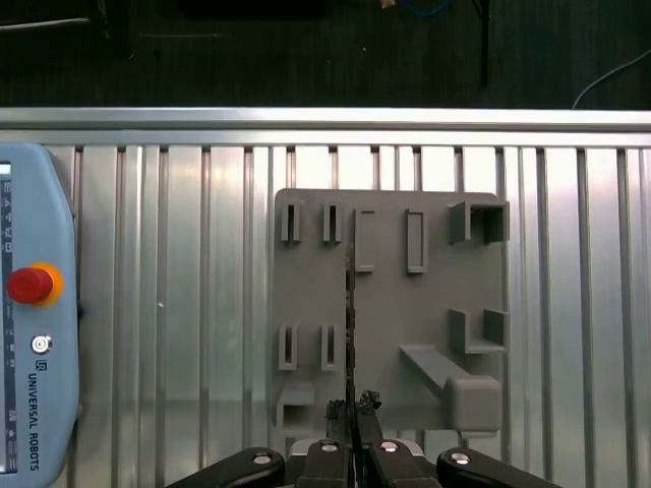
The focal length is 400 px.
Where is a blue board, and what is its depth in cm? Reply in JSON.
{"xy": [39, 378], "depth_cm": 33.0}
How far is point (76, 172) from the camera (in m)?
0.373
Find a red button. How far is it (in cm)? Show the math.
Location: (31, 285)
Opposite edges: (30, 267), (30, 303)
Size in pixels = 303 − 267 = 36 px
Actual size ≈ 2.8 cm
Depth = focal length × actual size / size in pixels = 400 × 2.8 / 36 = 31.1 cm
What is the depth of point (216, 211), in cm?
37.2
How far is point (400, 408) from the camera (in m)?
0.363
